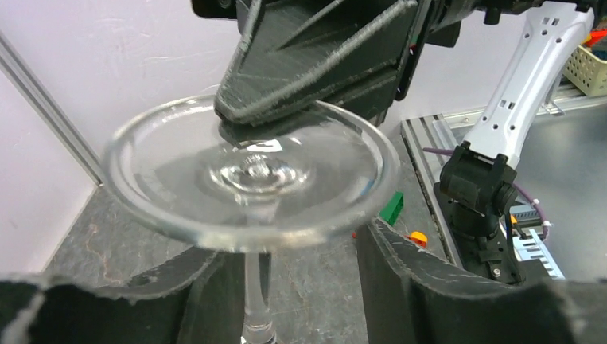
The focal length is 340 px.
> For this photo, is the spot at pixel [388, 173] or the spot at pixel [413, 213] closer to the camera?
spot at pixel [388, 173]
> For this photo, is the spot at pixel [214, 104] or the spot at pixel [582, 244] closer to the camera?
spot at pixel [214, 104]
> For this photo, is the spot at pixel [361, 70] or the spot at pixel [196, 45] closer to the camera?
spot at pixel [361, 70]
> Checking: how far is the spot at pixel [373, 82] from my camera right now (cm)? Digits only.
13.5
